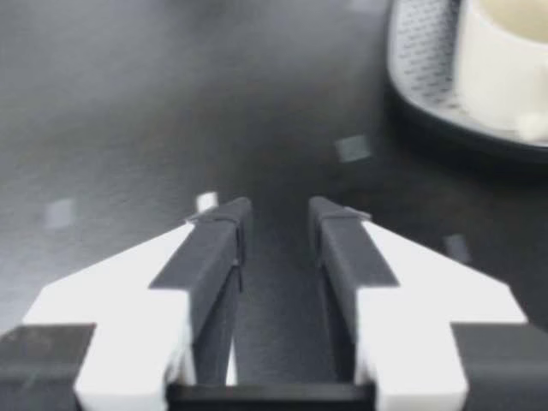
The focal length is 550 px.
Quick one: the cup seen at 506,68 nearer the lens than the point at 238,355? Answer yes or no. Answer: Yes
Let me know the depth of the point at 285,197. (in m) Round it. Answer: The camera is 0.38 m from the point at 285,197.
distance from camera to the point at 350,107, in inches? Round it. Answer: The camera is 16 in from the point at 350,107.
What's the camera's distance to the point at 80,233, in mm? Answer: Somewhere near 382 mm.
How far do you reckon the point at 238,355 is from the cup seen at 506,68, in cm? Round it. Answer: Looks like 22 cm.
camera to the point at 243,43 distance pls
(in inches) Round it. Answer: That's 17 in.
